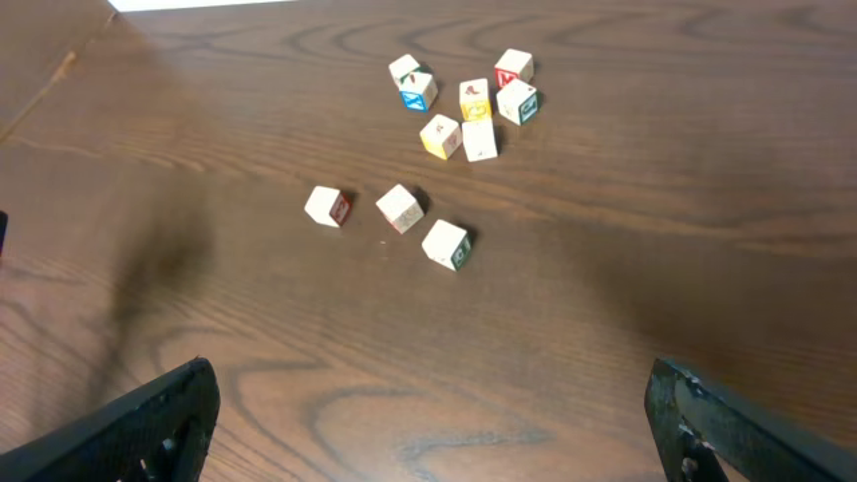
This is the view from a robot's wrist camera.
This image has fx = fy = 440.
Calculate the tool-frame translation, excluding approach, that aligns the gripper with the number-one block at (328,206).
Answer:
Left 9.9 cm, down 8.1 cm.
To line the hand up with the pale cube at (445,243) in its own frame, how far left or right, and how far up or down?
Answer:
Right 1.6 cm, down 9.0 cm.
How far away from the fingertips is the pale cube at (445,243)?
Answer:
Approx. 28.9 cm.
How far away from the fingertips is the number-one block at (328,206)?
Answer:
Approx. 36.3 cm.
